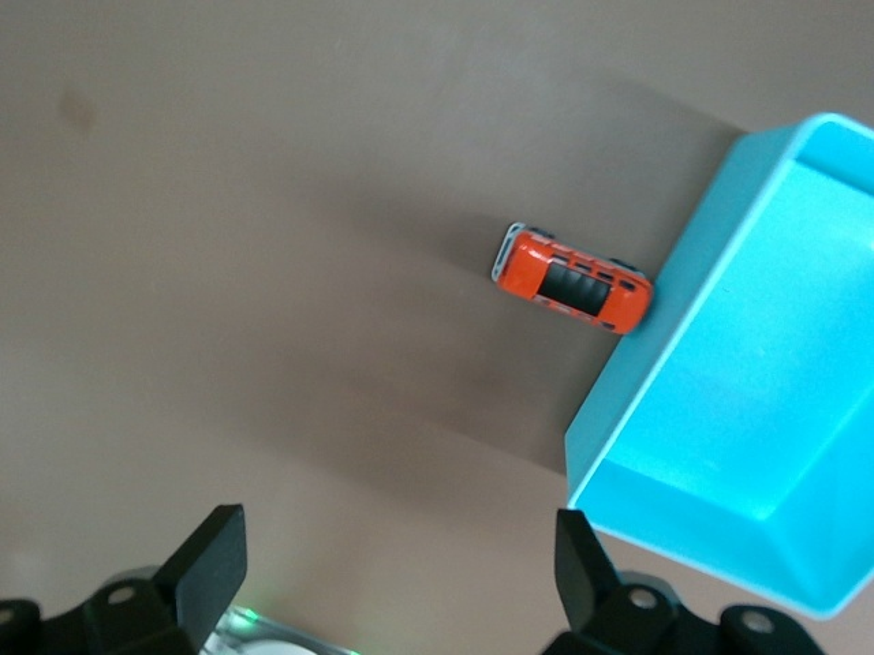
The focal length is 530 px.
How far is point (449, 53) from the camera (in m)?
0.39
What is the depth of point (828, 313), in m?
0.44
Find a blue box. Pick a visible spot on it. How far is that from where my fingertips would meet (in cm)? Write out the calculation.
Where the fingertips would meet: at (405, 521), depth ~ 16.4 cm
Blue box: at (720, 440), depth ~ 48.6 cm
Ahead = object depth - fingertip depth = 48.6 - 16.4 = 32.2 cm
Right of the fingertips ~ 27.0 cm
Down from the fingertips ~ 4.3 cm
Total distance = sqrt(ahead**2 + right**2 + down**2) = sqrt(32.2**2 + 27.0**2 + 4.3**2) = 42.2 cm
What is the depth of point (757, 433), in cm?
48.2
